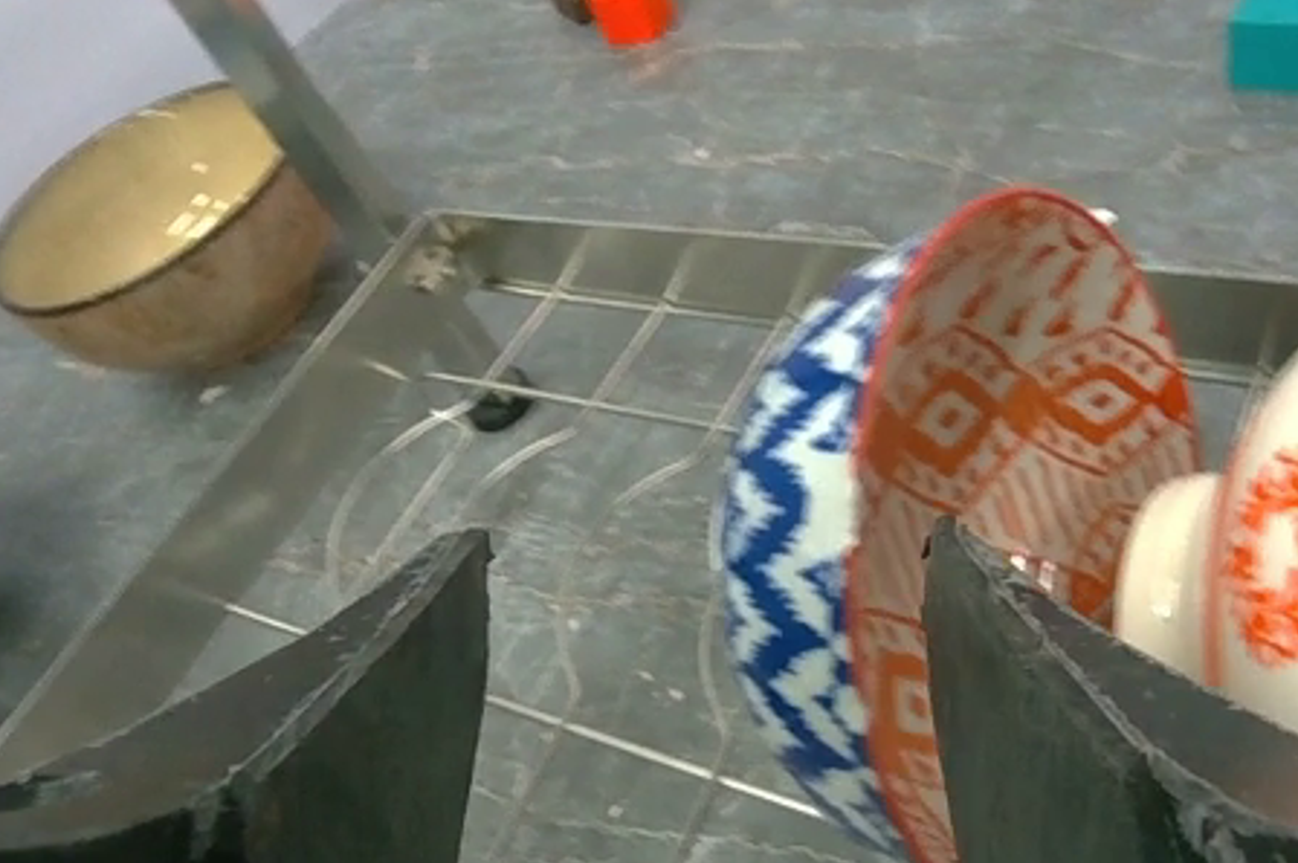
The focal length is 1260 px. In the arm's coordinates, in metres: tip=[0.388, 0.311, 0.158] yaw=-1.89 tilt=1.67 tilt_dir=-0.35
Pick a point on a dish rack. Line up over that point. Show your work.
Dish rack: at (618, 595)
Spot straight below the gripper: (782, 706)
Gap right in the picture ≈ -0.071 m
Gap up in the picture ≈ 0.114 m
Picture right, in the arm's axes = (cos(yaw), sin(yaw)) = (cos(-1.89), sin(-1.89)) = (-0.314, -0.949)
Picture up, in the arm's axes = (-sin(yaw), cos(yaw)) = (0.949, -0.314)
Move = gap right × picture right + gap up × picture up = -0.071 × (-0.314, -0.949) + 0.114 × (0.949, -0.314) = (0.130, 0.032) m
New position = tip + move = (0.388, 0.311) + (0.130, 0.032) = (0.518, 0.343) m
Distance to move = √(0.130² + 0.032²) = 0.134 m
Lined up before moving (within 0.02 m)? 0.134 ≥ 0.02, so no
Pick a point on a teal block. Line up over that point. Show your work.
Teal block: at (1282, 4)
Spot straight below the gripper: (782, 706)
Gap right in the picture ≈ 0.149 m
Gap up in the picture ≈ 0.264 m
Picture right, in the arm's axes = (cos(yaw), sin(yaw)) = (cos(-1.89), sin(-1.89)) = (-0.314, -0.949)
Picture up, in the arm's axes = (-sin(yaw), cos(yaw)) = (0.949, -0.314)
Move = gap right × picture right + gap up × picture up = 0.149 × (-0.314, -0.949) + 0.264 × (0.949, -0.314) = (0.204, -0.224) m
New position = tip + move = (0.388, 0.311) + (0.204, -0.224) = (0.592, 0.087) m
Distance to move = √(0.204² + (-0.224)²) = 0.303 m
Lined up before moving (within 0.02 m)? 0.303 ≥ 0.02, so no
